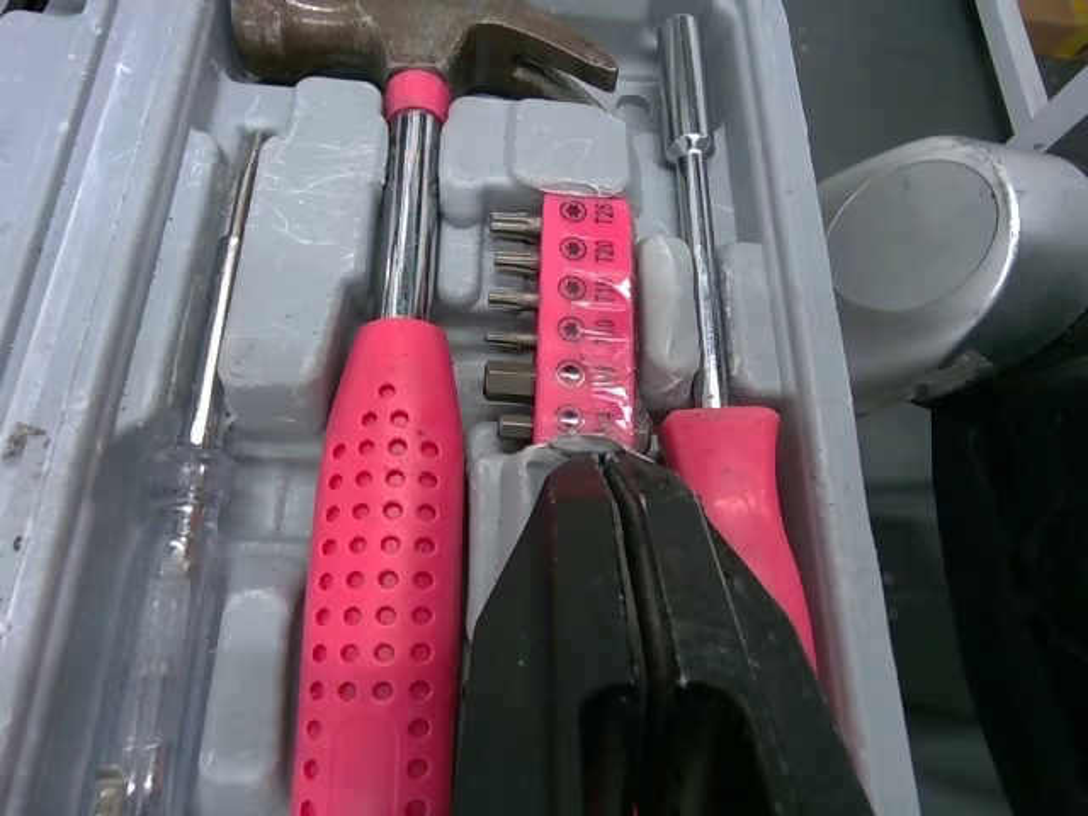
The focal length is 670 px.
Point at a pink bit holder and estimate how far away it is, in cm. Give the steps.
Location: (577, 306)
Edge pixels: (536, 318), (634, 320)
Apparent size = √((634 - 536)² + (320 - 318)²) = 98 px
True size ≈ 1.6 cm
Distance from the camera = focal length × true size / apparent size = 670 × 1.6 / 98 = 10.9 cm
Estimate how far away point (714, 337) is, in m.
0.115
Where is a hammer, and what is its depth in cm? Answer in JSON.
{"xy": [383, 563], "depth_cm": 9.0}
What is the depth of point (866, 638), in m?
0.096
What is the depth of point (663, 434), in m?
0.108
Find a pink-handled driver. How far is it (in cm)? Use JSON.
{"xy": [735, 468], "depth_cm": 10.2}
